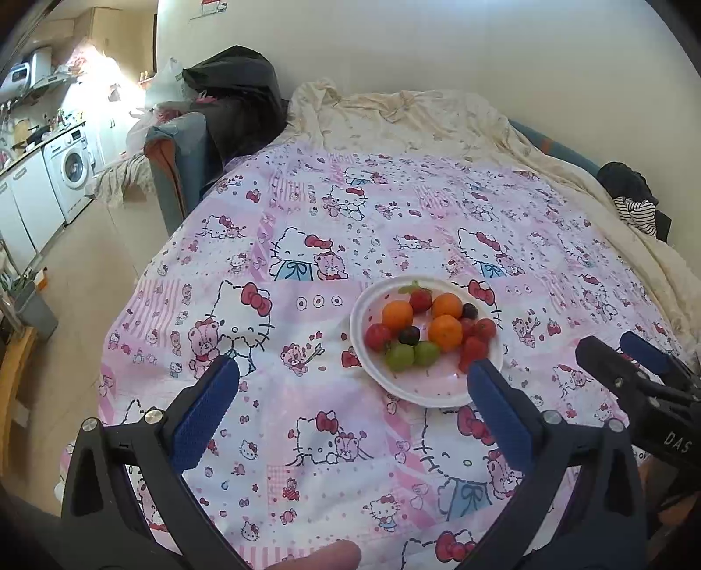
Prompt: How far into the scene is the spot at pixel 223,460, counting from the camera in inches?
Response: 7 inches

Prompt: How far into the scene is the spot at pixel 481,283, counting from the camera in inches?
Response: 15 inches

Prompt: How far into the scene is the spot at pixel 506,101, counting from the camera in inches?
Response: 45 inches

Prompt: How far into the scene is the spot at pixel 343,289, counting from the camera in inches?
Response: 14 inches

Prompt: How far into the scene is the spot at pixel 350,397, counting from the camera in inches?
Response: 10 inches

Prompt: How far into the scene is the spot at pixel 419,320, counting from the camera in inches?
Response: 14 inches

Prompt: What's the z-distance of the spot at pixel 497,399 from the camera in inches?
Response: 3 inches

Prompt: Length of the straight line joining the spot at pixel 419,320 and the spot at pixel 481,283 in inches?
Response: 5 inches

